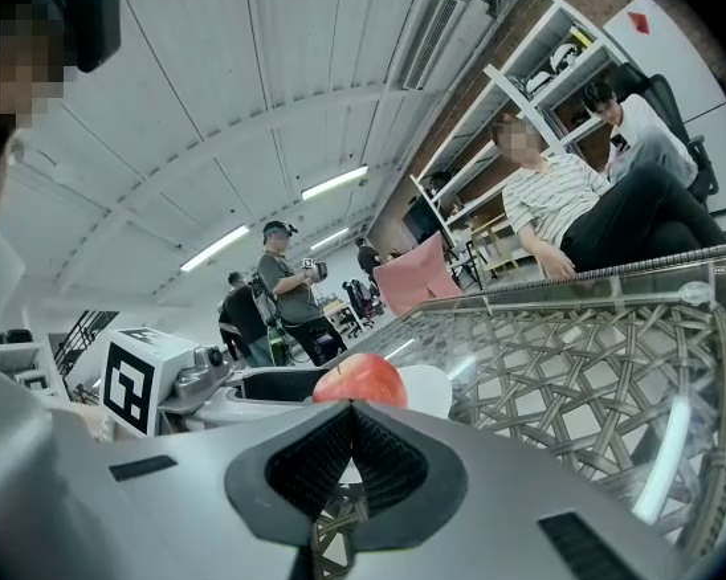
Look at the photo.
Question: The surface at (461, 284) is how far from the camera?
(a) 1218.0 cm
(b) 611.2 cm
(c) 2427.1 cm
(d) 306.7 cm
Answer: d

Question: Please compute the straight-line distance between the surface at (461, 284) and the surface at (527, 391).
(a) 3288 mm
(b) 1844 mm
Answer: a

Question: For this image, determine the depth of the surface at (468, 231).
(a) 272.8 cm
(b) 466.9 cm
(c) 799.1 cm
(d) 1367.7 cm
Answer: a

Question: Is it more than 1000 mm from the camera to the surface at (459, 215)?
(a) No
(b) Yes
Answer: b

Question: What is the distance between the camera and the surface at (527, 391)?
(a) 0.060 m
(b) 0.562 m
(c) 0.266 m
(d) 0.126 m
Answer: d

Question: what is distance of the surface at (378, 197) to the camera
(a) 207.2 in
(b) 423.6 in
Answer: a

